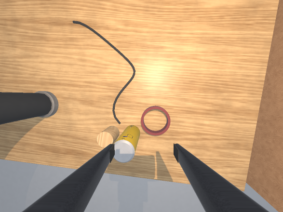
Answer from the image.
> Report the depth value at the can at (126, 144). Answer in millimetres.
approximately 239 millimetres
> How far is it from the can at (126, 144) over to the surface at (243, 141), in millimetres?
approximately 372 millimetres
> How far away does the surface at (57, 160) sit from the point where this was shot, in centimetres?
approximately 40.8 centimetres
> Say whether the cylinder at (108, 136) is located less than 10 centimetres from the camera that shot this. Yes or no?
no
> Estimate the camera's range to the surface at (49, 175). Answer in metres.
approximately 1.510 metres
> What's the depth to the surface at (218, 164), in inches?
approximately 14.2 inches
